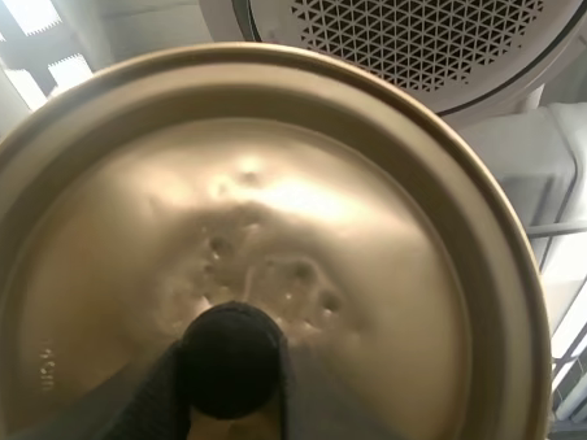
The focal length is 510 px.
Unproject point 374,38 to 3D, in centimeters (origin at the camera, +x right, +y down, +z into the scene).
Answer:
(18.7, -42.1, 117.9)

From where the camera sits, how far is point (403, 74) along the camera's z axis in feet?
4.136

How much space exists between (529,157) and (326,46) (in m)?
0.866

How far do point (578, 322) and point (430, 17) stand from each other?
1606 mm

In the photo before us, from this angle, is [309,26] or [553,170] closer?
[309,26]

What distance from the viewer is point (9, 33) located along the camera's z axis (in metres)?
1.346

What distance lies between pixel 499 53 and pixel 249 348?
1.273m

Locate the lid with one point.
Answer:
(381, 248)

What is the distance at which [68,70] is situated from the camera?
57.09 inches

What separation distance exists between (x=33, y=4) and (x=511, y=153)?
1493 mm

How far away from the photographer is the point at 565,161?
1.659 metres

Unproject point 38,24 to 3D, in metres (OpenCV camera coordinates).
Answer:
(-0.680, -0.523, 1.338)

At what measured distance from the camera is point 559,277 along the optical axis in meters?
2.196

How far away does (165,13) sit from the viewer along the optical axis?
2109mm

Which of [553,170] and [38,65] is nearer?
[38,65]

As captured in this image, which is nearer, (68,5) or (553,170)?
(68,5)

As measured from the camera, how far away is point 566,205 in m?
1.786

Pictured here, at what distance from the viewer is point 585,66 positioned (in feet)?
5.750
